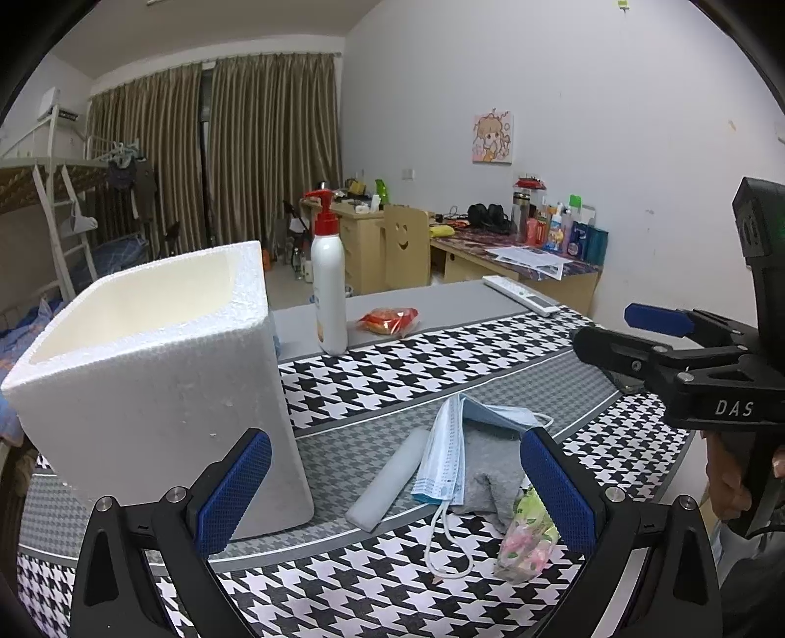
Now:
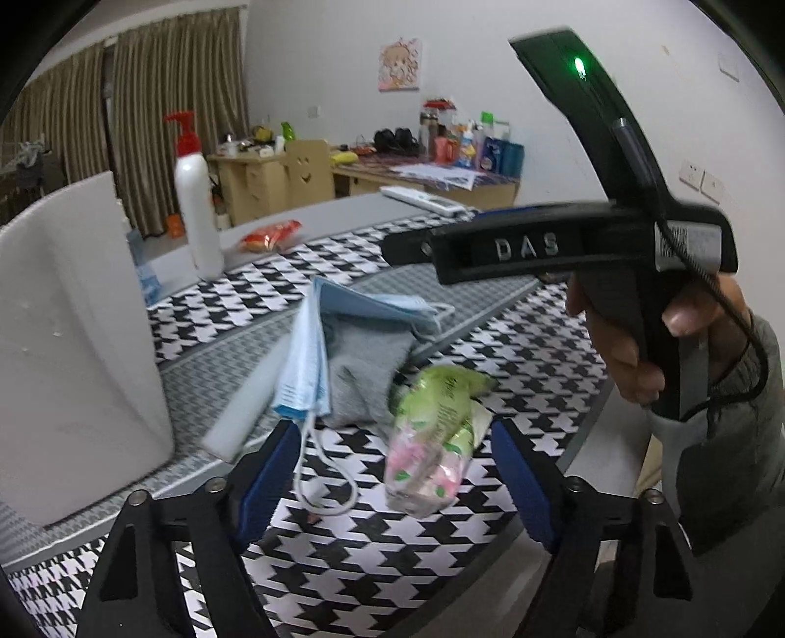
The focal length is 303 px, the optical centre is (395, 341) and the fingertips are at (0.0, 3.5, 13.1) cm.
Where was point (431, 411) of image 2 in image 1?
[539, 511]
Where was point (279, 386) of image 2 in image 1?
[420, 478]
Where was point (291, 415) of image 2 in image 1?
[427, 502]
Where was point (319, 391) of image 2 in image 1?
[456, 487]
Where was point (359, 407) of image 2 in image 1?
[485, 502]
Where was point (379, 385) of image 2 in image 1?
[511, 492]
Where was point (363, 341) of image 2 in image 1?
[484, 445]
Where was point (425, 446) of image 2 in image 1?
[532, 536]
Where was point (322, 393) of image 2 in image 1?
[458, 489]
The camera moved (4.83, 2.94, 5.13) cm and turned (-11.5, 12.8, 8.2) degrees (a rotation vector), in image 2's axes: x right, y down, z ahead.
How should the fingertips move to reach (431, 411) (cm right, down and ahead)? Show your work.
In image 1: (539, 511)
Lens distortion: too large to triangulate
Depth ≈ 13.4 cm
Right of the camera = (x − centre x) × depth ÷ focal length = (431 − 395) × 13.4 ÷ 303 = 1.6 cm
Down from the camera = (y − centre y) × depth ÷ focal length = (411 − 341) × 13.4 ÷ 303 = 3.1 cm
From the fingertips = (right, down, depth) − fingertips = (1.6, 3.1, 13.4) − (0.0, 3.5, 13.1) = (1.6, -0.4, 0.3) cm
Between the fingers? yes
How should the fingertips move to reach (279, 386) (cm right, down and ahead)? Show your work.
In image 1: (420, 478)
Lens distortion: too large to triangulate
Depth ≈ 16.0 cm
Right of the camera ≈ -6.5 cm
Down from the camera ≈ 2.5 cm
From the fingertips = (right, down, depth) − fingertips = (-6.5, 2.5, 16.0) − (0.0, 3.5, 13.1) = (-6.5, -1.0, 2.9) cm
Between the fingers? no
